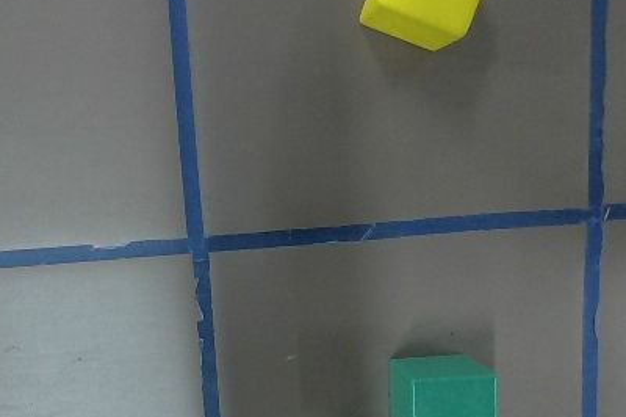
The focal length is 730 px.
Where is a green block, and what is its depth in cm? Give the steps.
Location: (443, 397)
Edge pixels: (390, 409), (496, 409)
Apparent size = 496 - 390 = 106 px
Real size: about 6.2 cm
Depth = focal length * real size / apparent size = 730 * 6.2 / 106 = 42.7 cm
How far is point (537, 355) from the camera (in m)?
0.457
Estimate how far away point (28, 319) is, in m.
0.443
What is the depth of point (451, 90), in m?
0.427
